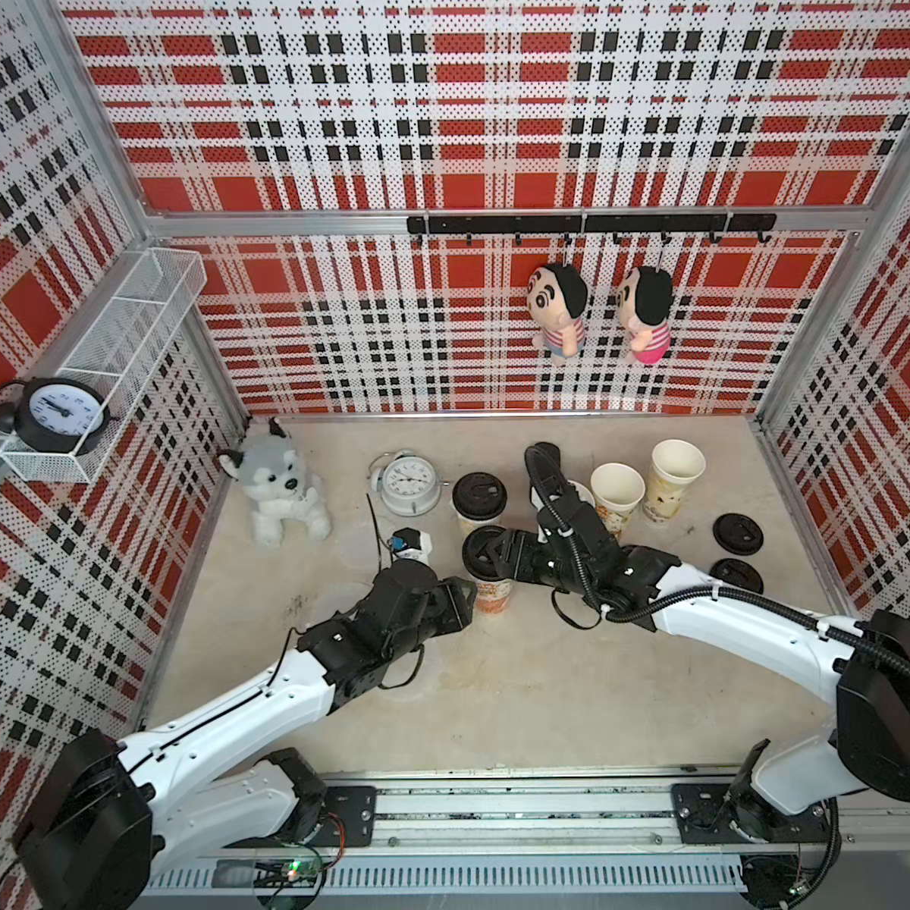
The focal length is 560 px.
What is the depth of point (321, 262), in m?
0.991
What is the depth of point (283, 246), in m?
0.964
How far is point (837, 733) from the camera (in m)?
0.453
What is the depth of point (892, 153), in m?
0.855
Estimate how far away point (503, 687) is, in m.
0.864
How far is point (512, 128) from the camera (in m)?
0.822
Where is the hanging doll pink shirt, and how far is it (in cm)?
(644, 305), 95.9 cm
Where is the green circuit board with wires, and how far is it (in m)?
(283, 883), 0.727 m
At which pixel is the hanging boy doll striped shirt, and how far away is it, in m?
(559, 295), 0.926 m
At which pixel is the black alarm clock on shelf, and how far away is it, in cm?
(68, 417), 65.6 cm
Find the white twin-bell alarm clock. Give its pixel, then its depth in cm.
(406, 484), 107.1 cm
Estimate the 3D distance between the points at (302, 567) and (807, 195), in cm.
106.2
